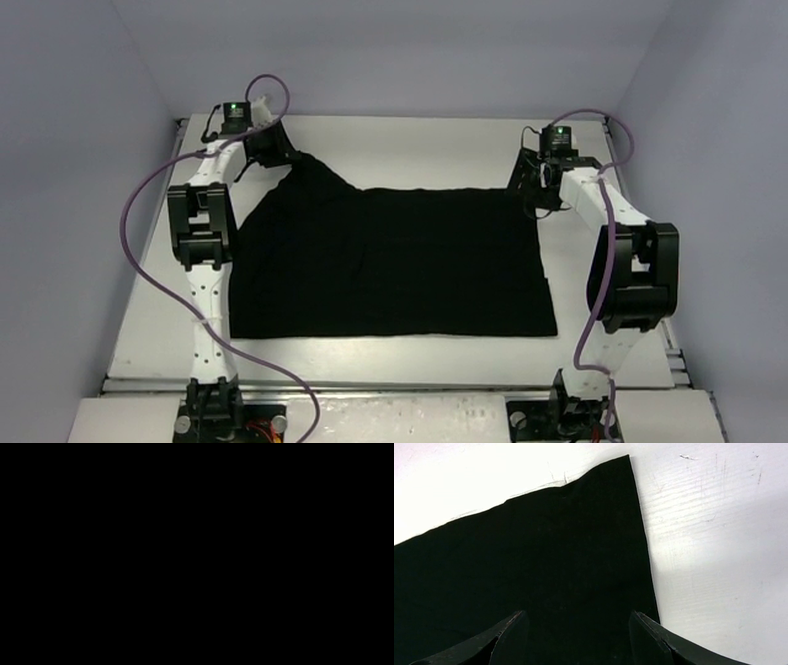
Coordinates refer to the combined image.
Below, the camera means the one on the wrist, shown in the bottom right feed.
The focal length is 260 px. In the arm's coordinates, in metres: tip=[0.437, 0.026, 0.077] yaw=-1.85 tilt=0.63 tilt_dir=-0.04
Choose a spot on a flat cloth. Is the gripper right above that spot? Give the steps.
Flat cloth: pixel (534, 543)
Where the gripper would land: (593, 584)
Offset right in the image ~ -0.049 m
Offset up in the image ~ 0.035 m
Image right, in the arm's axes = (cos(yaw), sin(yaw)) = (cos(-1.85), sin(-1.85)) = (-0.276, -0.961)
Image up, in the arm's axes = (-sin(yaw), cos(yaw)) = (0.961, -0.276)
Move = offset right * image right + offset up * image up = -0.049 * (-0.276, -0.961) + 0.035 * (0.961, -0.276) = (0.047, 0.037) m
Target = tip + move = (0.437, 0.026) + (0.047, 0.037) = (0.484, 0.063) m
Length of the move = sqrt(0.047**2 + 0.037**2) = 0.060 m
Lined up (within 0.02 m)? 0.060 >= 0.02, so no
